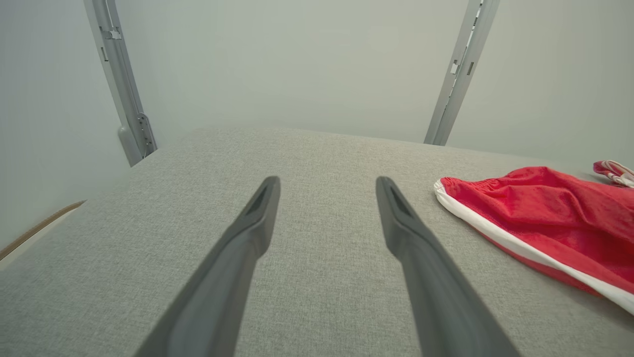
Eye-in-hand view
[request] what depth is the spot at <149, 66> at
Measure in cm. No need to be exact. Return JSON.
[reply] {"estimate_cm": 74}
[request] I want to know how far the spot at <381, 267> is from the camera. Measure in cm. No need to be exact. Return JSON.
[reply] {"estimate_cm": 23}
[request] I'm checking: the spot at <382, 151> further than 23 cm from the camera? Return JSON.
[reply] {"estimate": true}
